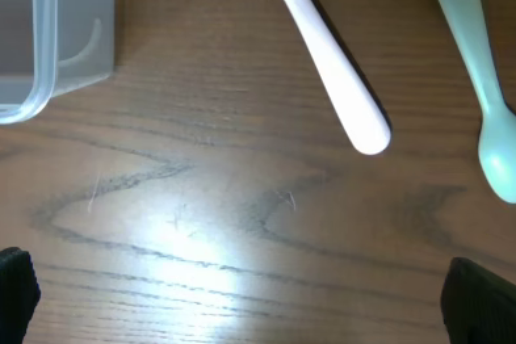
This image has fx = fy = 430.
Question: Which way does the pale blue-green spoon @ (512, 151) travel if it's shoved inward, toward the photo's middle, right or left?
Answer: left

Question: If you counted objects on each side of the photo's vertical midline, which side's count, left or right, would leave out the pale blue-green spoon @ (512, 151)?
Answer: left

